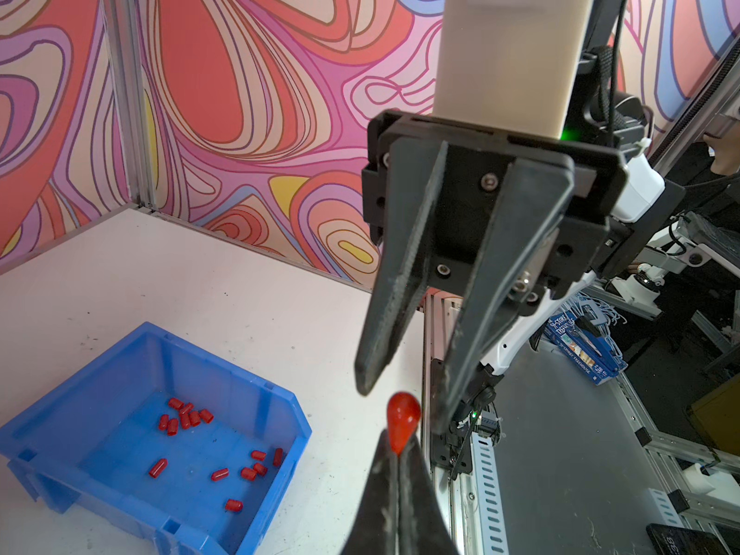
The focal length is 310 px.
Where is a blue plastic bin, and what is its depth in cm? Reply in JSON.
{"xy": [83, 446], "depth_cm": 34.6}
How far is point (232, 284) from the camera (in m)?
0.630
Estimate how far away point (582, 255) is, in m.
0.131
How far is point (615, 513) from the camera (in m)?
0.534
